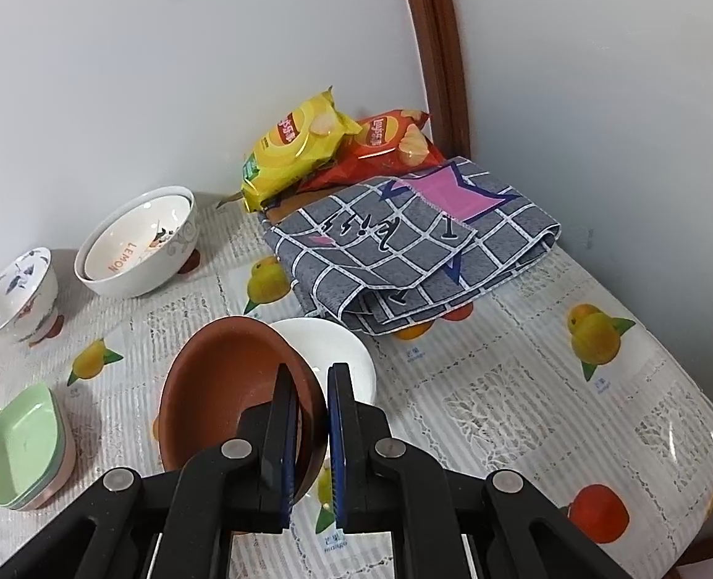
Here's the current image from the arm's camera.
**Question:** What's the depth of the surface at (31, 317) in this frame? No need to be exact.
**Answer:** 38 cm

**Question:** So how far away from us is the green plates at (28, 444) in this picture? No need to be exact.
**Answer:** 29 cm

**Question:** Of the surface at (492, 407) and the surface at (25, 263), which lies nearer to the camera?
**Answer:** the surface at (492, 407)

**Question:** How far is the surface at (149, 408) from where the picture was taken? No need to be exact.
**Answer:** 33 cm

